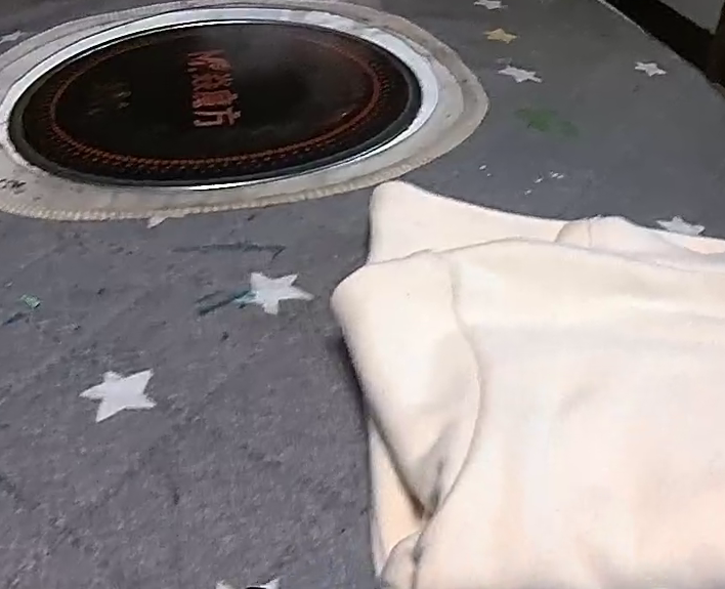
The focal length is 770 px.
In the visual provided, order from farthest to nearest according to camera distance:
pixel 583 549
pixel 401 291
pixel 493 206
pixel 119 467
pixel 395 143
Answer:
pixel 395 143 → pixel 493 206 → pixel 401 291 → pixel 119 467 → pixel 583 549

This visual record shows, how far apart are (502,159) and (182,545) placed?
9.80 inches

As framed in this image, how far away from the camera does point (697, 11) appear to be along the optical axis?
2.445m

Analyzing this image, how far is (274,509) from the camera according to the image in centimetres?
20.1

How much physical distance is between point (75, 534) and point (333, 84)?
0.313 meters

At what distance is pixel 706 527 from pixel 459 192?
0.200m

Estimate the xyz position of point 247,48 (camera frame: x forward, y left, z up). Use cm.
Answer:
(47.8, 7.7, 16.2)

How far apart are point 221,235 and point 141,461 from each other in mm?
115

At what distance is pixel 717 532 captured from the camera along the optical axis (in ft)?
0.563

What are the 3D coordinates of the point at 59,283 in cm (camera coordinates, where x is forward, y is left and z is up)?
(27.5, 11.5, 0.7)

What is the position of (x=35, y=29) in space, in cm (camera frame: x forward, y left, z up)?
(51.0, 24.6, 20.4)

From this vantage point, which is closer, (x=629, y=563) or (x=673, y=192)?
(x=629, y=563)

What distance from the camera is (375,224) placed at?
282 mm

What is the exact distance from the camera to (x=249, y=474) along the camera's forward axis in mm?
211

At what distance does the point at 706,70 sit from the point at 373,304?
2624mm

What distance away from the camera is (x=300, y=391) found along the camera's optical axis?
0.237 metres

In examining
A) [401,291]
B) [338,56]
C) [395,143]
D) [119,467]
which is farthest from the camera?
[338,56]

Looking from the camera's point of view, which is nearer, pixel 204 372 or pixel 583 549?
pixel 583 549

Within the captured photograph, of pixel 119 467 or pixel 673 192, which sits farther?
pixel 673 192

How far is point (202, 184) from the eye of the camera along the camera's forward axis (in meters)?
0.340

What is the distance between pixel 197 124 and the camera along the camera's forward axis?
0.390m

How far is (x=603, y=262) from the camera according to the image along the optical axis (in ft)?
0.855

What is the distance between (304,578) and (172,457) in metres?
0.056
